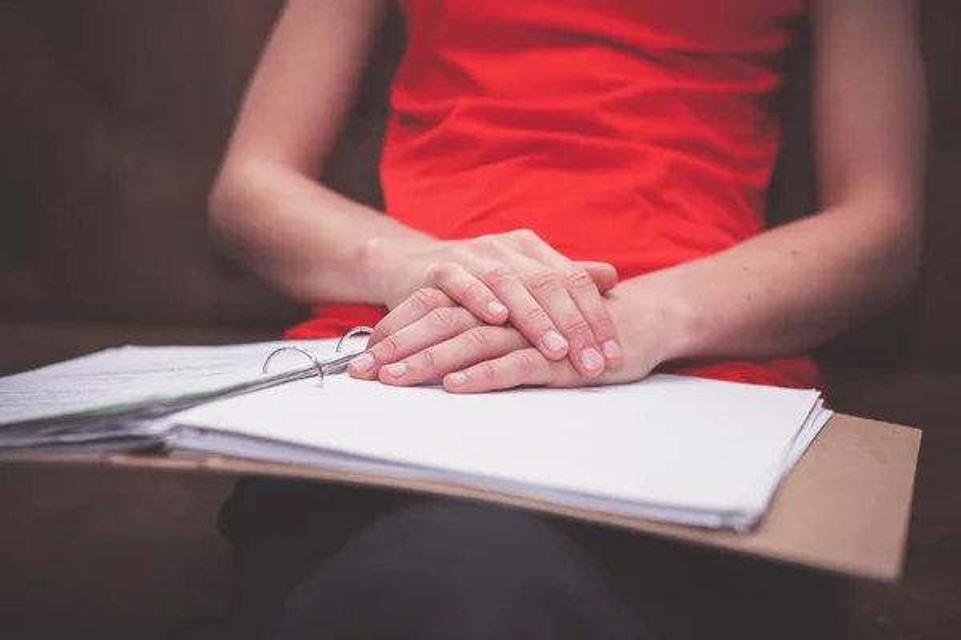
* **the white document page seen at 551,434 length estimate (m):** 0.278
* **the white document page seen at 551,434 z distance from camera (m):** 0.637
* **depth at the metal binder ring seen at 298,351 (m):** 0.743
